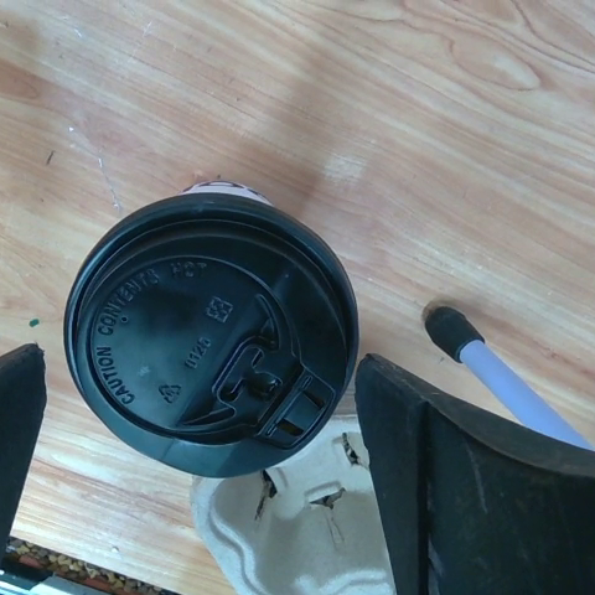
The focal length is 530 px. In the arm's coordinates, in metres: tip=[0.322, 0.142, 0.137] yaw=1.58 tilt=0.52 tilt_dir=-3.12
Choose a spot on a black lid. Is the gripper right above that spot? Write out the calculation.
Black lid: at (212, 310)
Going straight down, the gripper lands at: (200, 350)
Offset right in the image ≈ 0.004 m
Offset up in the image ≈ 0.013 m
Image right, in the arm's axes = (cos(yaw), sin(yaw)) = (cos(1.58), sin(1.58)) = (-0.009, 1.000)
Image up, in the arm's axes = (-sin(yaw), cos(yaw)) = (-1.000, -0.009)
Move = offset right × image right + offset up × image up = 0.004 × (-0.009, 1.000) + 0.013 × (-1.000, -0.009) = (-0.013, 0.004) m
Goal = tip + move = (0.322, 0.142) + (-0.013, 0.004) = (0.309, 0.146) m
Length of the move = √((-0.013)² + 0.004²) = 0.014 m
Lined up (within 0.02 m)? 0.014 < 0.02, so yes
